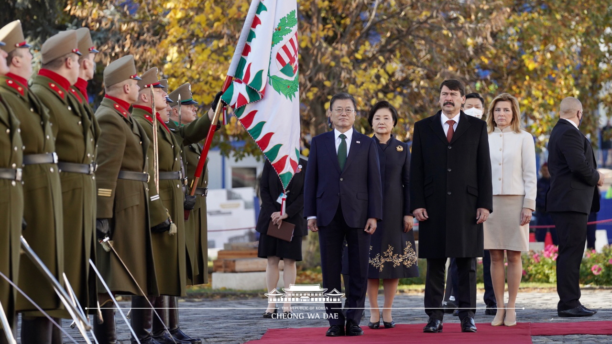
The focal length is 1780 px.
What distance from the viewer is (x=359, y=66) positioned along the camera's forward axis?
33344 millimetres

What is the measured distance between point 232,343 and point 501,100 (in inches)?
163

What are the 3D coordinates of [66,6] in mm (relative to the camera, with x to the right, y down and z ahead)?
(-5328, -3681, 39500)

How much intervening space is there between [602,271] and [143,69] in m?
11.5

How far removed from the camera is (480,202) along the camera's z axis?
1609 centimetres

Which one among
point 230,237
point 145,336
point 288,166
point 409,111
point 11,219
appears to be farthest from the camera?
point 230,237

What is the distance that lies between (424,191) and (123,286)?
3769 mm

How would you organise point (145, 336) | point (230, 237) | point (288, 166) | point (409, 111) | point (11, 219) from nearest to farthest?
1. point (11, 219)
2. point (145, 336)
3. point (288, 166)
4. point (409, 111)
5. point (230, 237)

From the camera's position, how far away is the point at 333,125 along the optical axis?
17375mm

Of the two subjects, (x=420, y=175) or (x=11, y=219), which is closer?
(x=11, y=219)

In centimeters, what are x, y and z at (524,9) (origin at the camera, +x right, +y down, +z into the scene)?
(487, -363, 3962)

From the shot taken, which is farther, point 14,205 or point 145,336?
point 145,336

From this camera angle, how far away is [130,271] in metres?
14.0

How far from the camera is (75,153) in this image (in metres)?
11.8

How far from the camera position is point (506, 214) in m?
17.5

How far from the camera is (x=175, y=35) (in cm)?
3153

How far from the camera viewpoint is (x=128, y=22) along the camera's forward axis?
117 ft

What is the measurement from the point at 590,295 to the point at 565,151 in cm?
615

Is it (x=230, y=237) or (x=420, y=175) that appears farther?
(x=230, y=237)

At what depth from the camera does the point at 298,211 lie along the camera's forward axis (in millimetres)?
21078

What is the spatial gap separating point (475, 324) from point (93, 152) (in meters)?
6.31

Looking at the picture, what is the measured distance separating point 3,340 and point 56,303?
942 millimetres

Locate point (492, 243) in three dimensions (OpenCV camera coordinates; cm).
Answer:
(182, 70, 1741)
